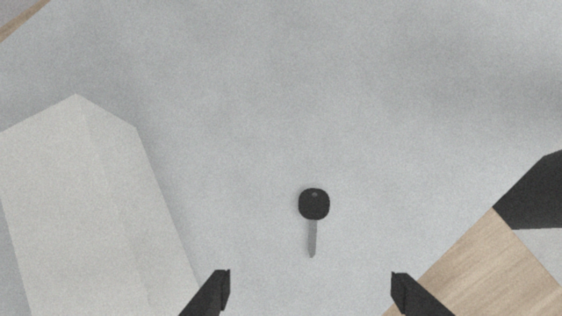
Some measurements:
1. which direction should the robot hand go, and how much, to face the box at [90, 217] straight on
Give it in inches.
left by 5.1in and up by 0.4in
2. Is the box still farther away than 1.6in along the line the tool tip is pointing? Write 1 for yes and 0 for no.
1
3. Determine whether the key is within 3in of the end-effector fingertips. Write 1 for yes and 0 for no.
0
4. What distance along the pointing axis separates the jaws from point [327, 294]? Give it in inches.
4.2in
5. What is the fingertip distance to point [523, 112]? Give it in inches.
9.0in
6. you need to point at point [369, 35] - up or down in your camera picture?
up
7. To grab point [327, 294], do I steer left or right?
right
